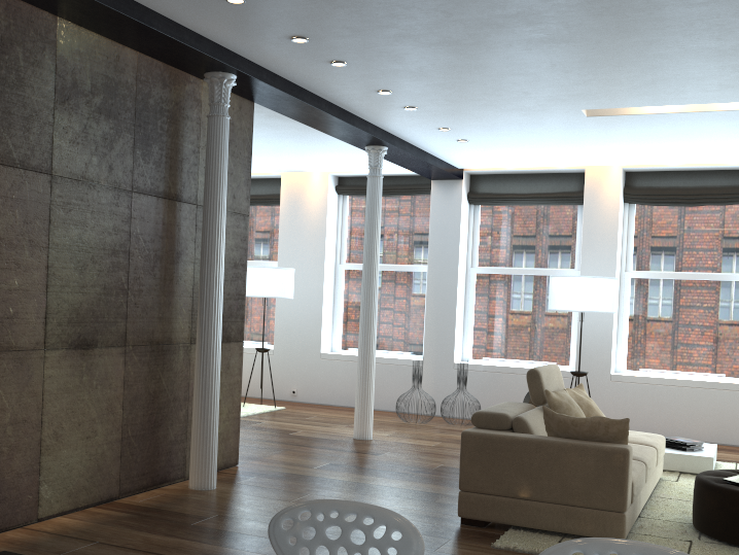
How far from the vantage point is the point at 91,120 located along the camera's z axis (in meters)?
5.47

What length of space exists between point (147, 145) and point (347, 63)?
1487mm

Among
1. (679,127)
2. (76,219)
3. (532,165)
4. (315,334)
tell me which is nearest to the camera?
(76,219)

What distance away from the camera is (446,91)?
23.3 feet

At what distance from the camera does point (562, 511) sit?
17.8 ft

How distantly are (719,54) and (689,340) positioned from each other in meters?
5.25

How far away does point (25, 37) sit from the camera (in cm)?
495

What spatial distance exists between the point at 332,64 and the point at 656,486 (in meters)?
4.08

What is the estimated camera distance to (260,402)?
11735mm

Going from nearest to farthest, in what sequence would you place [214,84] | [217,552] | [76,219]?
[217,552] < [76,219] < [214,84]

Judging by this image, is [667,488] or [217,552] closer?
[217,552]

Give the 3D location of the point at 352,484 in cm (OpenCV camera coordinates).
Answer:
(-13, 154, 674)

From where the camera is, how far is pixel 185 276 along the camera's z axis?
6.46 meters

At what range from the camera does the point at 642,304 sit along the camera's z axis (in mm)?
10681

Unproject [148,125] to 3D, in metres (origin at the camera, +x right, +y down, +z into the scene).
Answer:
(-1.46, -1.01, 6.01)

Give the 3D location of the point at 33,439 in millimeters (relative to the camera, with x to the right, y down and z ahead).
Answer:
(-1913, 919, 5061)

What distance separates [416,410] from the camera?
37.1 feet

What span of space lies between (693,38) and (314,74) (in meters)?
2.57

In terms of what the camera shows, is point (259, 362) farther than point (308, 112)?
Yes

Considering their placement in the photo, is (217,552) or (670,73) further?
(670,73)

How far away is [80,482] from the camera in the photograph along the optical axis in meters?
5.45

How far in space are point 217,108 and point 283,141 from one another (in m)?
3.26

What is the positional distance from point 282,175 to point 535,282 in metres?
3.60
